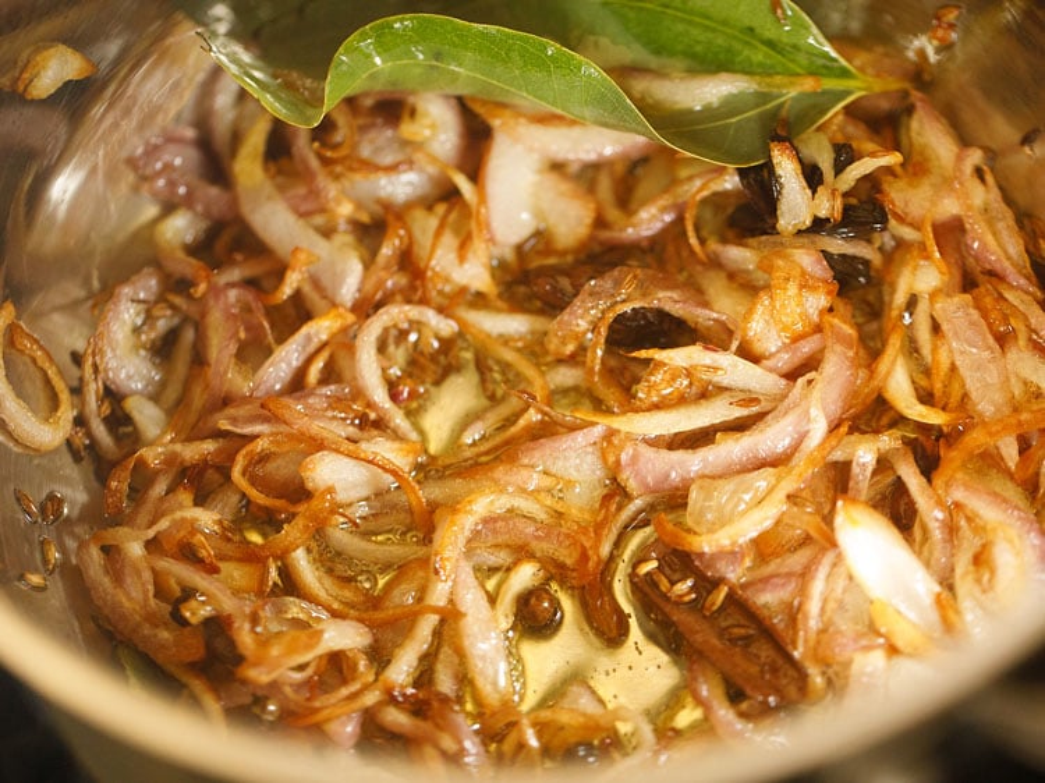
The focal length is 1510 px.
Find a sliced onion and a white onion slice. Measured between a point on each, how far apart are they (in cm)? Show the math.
Sliced onion: at (684, 414), depth ~ 23.1 cm
White onion slice: at (888, 567), depth ~ 21.1 cm
Gap in the image plane ~ 3.4 cm
Depth gap = 23.1 - 21.1 = 2.0 cm
Distance = sqrt(gap in the image plane**2 + depth gap**2) = sqrt(3.4**2 + 2.0**2) = 3.9 cm
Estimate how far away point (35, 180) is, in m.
0.250
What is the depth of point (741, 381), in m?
0.234
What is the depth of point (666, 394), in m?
0.236
